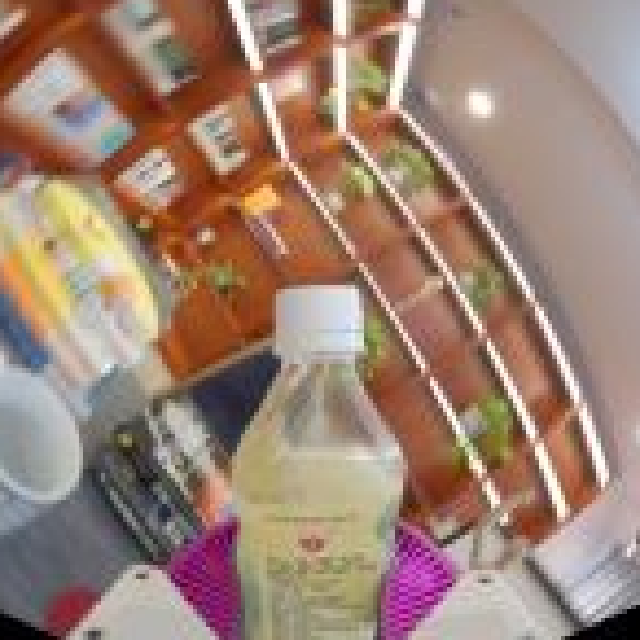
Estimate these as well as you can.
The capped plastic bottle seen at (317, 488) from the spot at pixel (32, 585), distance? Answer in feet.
0.8
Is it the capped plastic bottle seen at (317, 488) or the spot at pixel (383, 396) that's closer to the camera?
capped plastic bottle seen at (317, 488)
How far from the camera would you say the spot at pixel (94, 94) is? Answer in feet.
3.6
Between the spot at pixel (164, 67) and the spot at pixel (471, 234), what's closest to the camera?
spot at pixel (164, 67)
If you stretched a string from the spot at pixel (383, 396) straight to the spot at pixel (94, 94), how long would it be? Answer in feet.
7.5
